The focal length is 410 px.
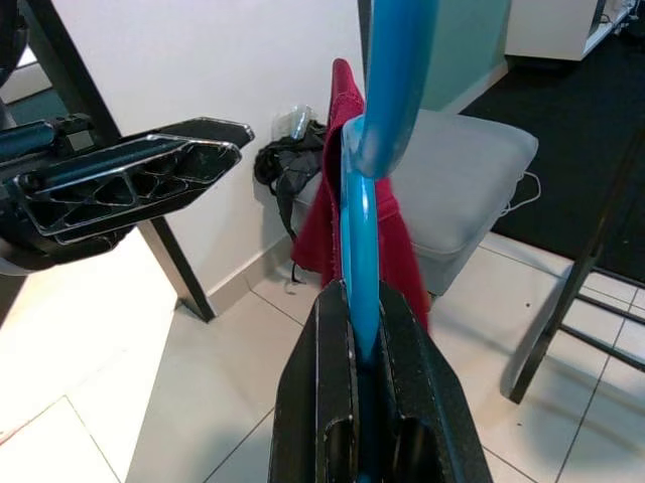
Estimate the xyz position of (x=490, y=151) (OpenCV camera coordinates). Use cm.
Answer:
(41.9, -20.4, 100.9)

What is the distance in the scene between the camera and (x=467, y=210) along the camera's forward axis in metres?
0.870

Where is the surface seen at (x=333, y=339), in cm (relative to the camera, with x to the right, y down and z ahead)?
(0.2, 2.0, 7.5)

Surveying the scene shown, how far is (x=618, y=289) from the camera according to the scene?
1.082 meters

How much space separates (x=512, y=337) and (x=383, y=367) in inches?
42.43

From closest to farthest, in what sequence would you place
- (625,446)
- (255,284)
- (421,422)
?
(421,422), (625,446), (255,284)

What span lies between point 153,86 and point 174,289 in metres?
0.619

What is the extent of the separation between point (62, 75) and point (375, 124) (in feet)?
2.949

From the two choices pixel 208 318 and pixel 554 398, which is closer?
pixel 554 398

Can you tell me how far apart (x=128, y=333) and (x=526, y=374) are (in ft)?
3.523

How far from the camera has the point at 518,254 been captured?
4.005 feet

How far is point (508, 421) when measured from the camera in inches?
34.31

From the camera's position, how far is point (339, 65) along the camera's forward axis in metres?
0.143

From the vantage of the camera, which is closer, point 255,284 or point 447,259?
point 447,259

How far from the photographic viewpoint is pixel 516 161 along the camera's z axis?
0.986m

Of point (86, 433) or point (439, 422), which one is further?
point (86, 433)

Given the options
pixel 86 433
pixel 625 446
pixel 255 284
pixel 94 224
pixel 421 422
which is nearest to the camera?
pixel 421 422

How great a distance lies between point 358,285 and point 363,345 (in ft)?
0.038

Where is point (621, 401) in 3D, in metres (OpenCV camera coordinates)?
(0.645, 0.367, 0.867)

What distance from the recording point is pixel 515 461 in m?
0.817

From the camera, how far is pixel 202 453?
91.6cm

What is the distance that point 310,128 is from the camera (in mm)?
1093

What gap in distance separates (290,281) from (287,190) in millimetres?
364
